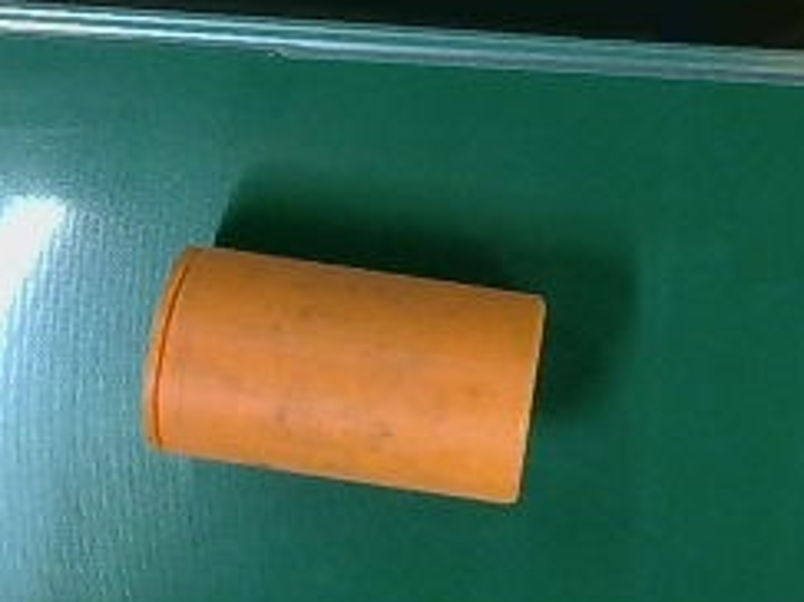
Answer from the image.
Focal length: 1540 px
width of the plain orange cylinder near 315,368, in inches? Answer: 1.7
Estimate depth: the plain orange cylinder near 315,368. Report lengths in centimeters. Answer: 31.8
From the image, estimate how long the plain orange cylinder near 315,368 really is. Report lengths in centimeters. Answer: 8.0
